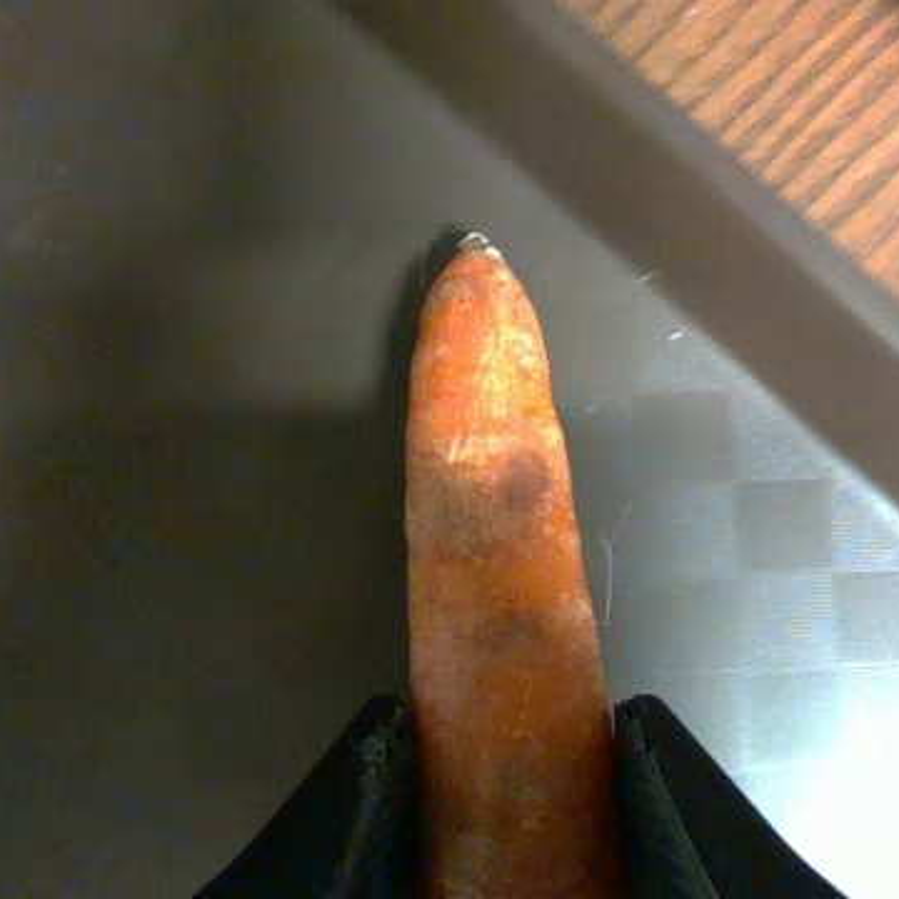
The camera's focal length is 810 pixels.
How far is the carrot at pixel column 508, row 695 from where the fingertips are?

0.6 inches

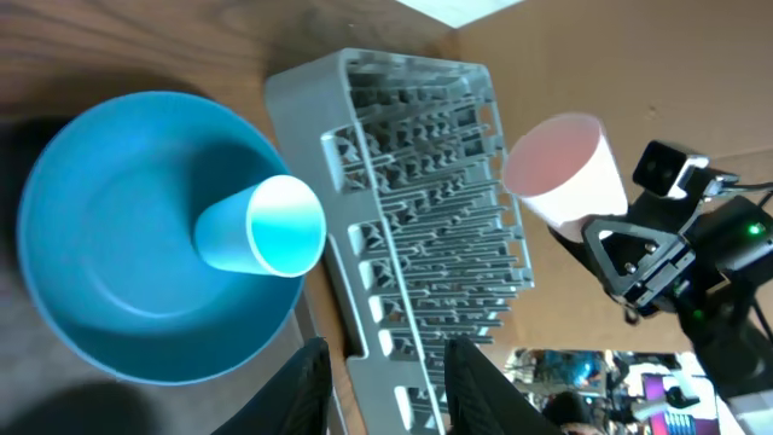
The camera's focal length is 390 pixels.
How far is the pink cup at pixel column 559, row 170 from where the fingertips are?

8.6 inches

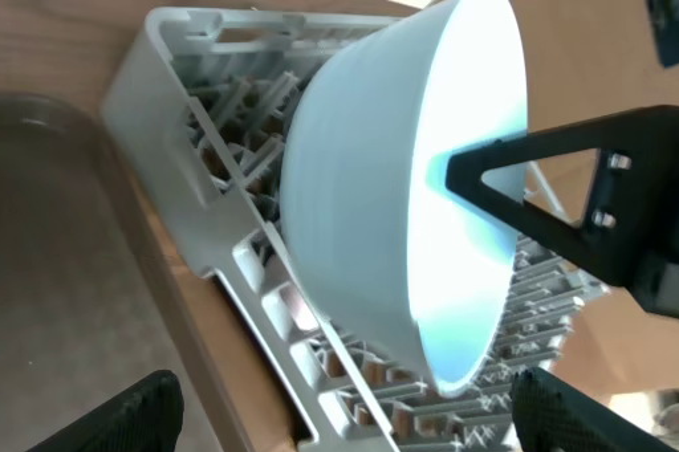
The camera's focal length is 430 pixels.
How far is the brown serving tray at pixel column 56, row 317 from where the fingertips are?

9.9 inches

